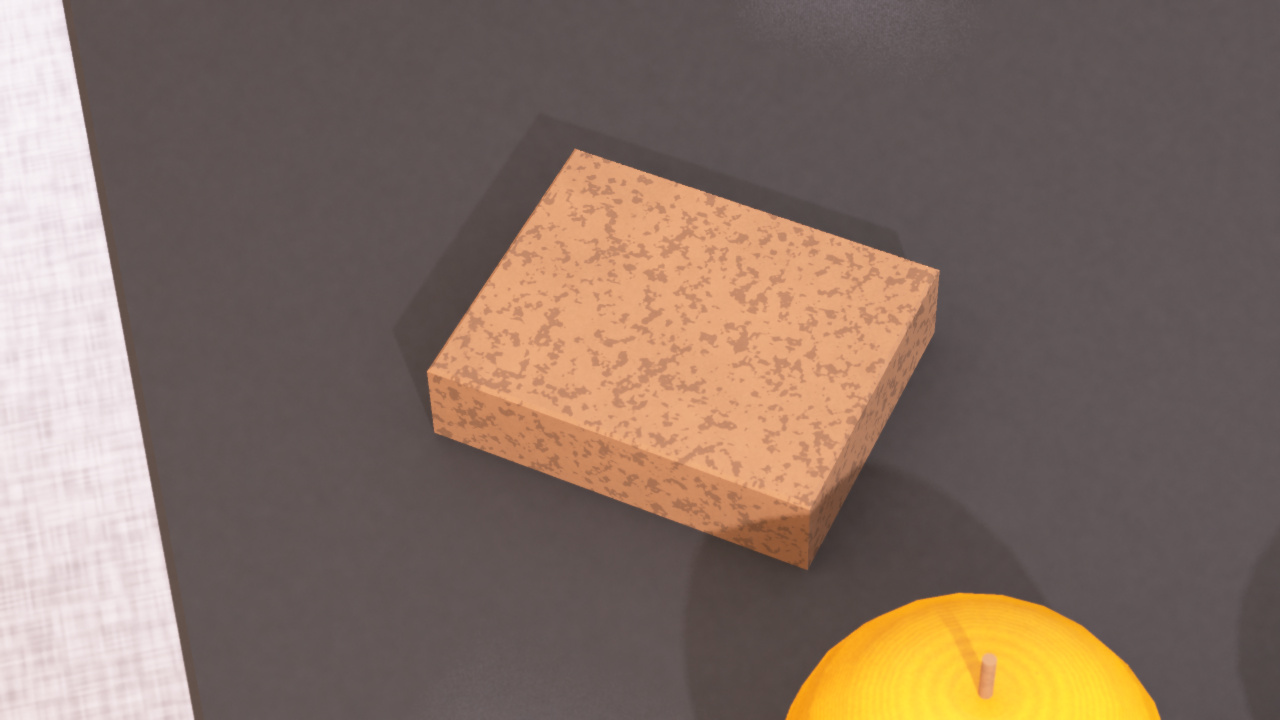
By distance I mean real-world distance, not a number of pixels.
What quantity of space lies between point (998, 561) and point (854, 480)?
0.034m

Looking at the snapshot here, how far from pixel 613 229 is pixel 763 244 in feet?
0.105

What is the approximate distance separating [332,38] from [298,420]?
114mm

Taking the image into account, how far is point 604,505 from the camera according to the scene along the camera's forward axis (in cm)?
61.9

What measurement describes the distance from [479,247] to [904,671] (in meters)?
0.187

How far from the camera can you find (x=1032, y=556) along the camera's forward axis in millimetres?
608

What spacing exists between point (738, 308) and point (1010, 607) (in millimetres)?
118

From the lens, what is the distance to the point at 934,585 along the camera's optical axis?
1.982 feet

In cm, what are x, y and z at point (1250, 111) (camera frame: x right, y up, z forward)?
(13.9, 5.6, 68.5)

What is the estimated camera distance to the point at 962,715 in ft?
1.664

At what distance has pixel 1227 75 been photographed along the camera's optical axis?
69.3 centimetres

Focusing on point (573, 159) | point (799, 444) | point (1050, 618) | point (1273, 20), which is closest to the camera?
point (1050, 618)

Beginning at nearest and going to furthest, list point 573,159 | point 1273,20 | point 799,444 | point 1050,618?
point 1050,618
point 799,444
point 573,159
point 1273,20

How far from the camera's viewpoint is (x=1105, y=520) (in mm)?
613

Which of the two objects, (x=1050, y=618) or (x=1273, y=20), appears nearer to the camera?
(x=1050, y=618)

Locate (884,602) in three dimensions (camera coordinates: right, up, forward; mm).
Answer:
(49, -48, 602)

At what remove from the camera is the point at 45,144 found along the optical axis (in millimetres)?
1829

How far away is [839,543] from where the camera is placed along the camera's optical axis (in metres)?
0.611

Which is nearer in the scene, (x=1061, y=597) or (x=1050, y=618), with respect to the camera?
(x=1050, y=618)

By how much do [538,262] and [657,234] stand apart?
0.026 metres

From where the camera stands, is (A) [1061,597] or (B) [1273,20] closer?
(A) [1061,597]

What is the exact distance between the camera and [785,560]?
0.607 meters

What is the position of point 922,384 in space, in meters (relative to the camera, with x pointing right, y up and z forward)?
(0.060, -0.005, 0.637)
